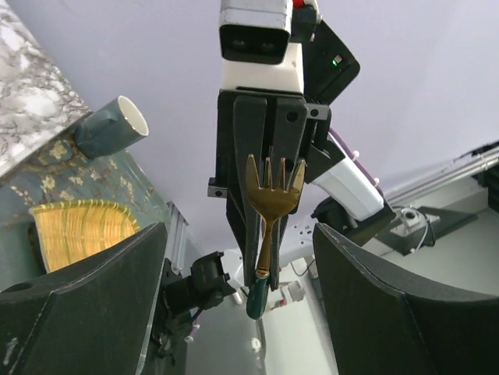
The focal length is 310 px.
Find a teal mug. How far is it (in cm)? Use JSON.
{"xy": [113, 129], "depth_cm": 52.1}
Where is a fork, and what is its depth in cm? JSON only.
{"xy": [273, 195], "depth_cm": 18.0}
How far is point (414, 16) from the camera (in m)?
0.631
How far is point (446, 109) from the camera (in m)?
0.754
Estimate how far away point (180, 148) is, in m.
0.759
